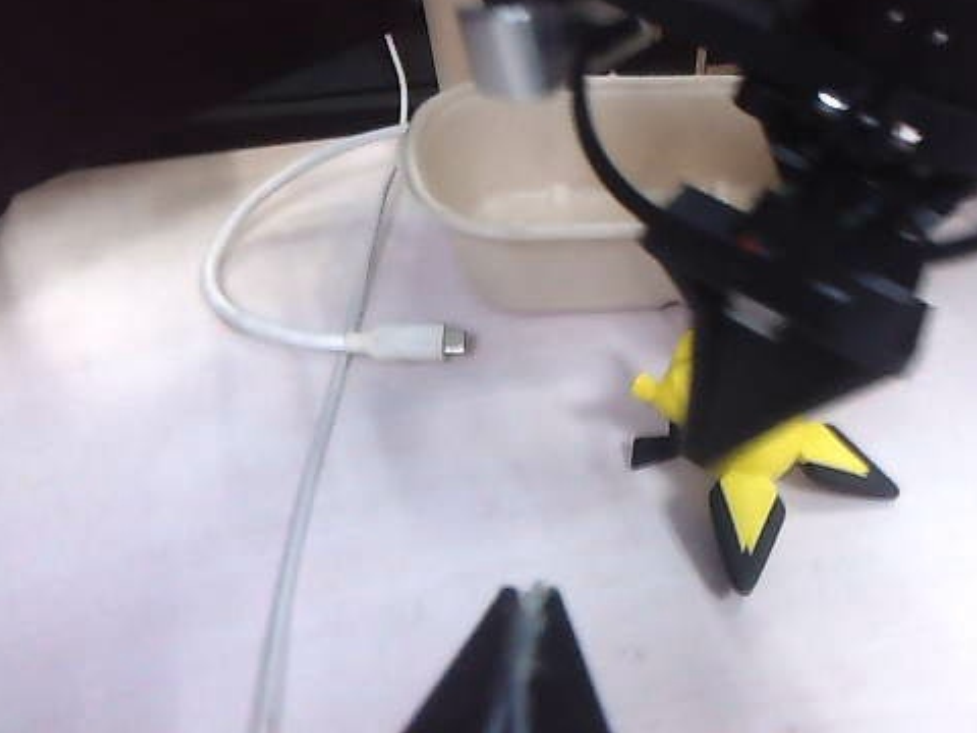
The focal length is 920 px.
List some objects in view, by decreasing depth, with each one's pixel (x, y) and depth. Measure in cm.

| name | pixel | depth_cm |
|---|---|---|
| beige plastic bin | [530, 220] | 37.4 |
| white usb cable | [410, 343] | 30.2 |
| toy figurine | [748, 512] | 24.6 |

